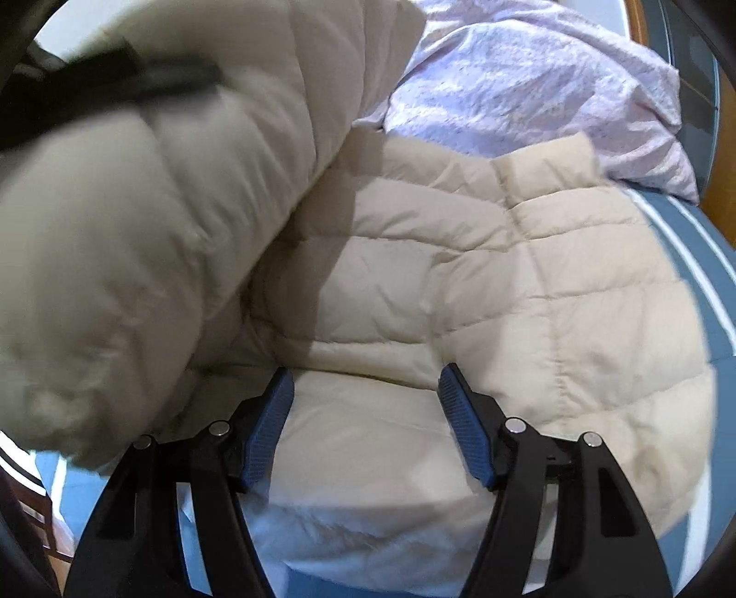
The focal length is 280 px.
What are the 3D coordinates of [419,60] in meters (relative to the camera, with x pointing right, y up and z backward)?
(0.071, 0.325, -0.280)

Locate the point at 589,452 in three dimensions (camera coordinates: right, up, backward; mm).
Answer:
(62, -43, -52)

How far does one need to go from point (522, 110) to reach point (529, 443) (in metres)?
0.387

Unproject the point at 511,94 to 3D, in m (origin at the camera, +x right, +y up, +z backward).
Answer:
(0.185, 0.263, -0.260)

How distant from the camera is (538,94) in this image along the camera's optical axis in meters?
0.245

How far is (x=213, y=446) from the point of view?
0.061 metres

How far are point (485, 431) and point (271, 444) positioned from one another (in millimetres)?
68

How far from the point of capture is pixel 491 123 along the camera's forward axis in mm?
297

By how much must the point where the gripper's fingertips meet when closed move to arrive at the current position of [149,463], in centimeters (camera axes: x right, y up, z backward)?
(-6.1, -0.8, 7.8)

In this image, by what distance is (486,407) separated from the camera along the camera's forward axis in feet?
0.272

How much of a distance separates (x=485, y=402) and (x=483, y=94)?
0.371m

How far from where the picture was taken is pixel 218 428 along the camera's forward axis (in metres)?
0.069

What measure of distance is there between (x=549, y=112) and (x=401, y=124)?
0.693 ft

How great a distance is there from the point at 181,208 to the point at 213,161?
0.013 metres

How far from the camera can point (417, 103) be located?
1.069 ft

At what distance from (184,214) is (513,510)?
97mm

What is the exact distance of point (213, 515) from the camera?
0.041 m

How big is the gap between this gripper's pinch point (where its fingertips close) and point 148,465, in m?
0.100

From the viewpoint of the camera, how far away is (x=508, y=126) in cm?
29.1

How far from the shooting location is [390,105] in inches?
13.80
